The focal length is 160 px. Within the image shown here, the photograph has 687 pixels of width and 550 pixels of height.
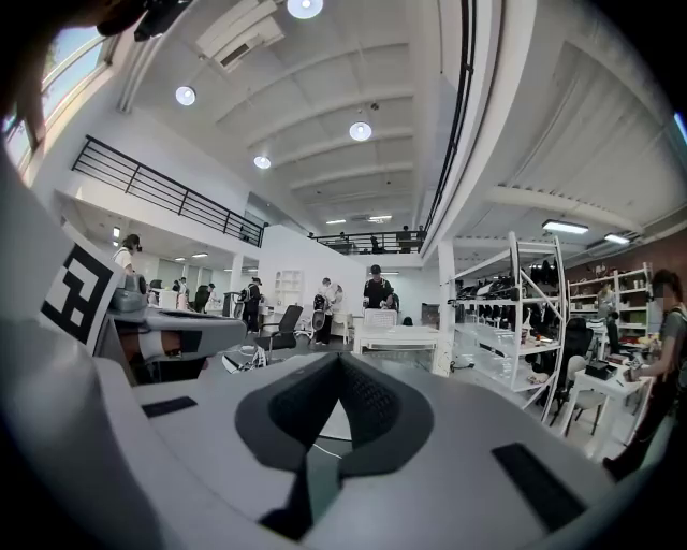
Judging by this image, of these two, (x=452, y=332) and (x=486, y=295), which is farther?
(x=452, y=332)

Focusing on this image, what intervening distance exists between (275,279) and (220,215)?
283.8 centimetres

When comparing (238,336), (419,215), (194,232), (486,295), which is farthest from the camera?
(419,215)

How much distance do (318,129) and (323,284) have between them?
4.83m

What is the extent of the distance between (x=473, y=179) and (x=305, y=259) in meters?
4.42

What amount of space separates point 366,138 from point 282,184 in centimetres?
462.9

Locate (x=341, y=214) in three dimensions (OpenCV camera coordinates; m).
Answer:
(-0.082, -3.279, 8.506)

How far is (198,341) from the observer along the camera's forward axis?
103 millimetres

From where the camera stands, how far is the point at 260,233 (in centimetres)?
587.0

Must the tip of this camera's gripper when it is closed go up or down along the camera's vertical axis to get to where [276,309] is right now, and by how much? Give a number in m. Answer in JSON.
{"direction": "down", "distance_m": 0.999}

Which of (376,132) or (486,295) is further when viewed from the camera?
(376,132)

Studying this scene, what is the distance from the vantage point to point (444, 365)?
0.57 meters

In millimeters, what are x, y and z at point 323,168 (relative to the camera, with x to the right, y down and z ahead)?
(-782, -4210, 5710)

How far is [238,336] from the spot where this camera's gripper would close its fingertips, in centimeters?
11.1

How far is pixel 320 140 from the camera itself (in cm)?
446.7

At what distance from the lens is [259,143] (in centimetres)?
435.5

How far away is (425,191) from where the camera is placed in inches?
199.01

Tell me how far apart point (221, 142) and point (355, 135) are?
4493 mm

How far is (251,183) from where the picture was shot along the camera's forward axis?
5179 millimetres

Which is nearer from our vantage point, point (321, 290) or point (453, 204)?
point (453, 204)

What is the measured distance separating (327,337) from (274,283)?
2574 mm

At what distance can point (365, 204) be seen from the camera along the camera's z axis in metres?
7.60

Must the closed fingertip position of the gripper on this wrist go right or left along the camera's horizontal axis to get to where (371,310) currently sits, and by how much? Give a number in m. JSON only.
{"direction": "right", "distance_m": 0.403}

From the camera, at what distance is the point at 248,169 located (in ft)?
16.02

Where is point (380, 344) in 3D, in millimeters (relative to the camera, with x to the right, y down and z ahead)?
(151, 284, 618)

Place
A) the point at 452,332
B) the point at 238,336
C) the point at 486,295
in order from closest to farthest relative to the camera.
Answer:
the point at 238,336 < the point at 486,295 < the point at 452,332

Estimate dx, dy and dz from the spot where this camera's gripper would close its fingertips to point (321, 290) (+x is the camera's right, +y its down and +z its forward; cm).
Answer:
(-54.5, 35.7, 392.2)
